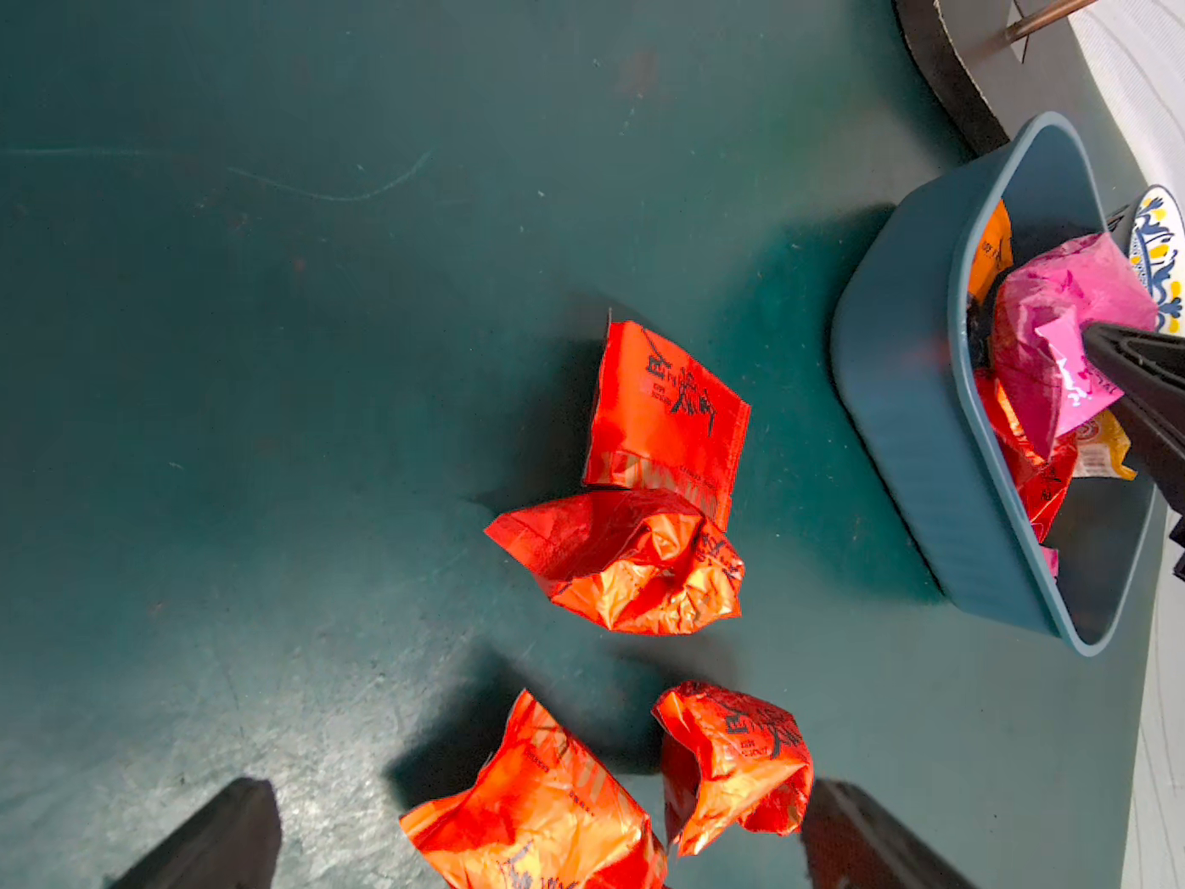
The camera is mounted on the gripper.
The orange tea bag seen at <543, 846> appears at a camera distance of seventeen centimetres.
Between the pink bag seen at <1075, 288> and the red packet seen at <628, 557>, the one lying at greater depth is the pink bag.
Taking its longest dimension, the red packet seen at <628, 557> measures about seven centimetres.
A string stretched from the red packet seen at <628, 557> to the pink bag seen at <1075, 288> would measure twenty-four centimetres.
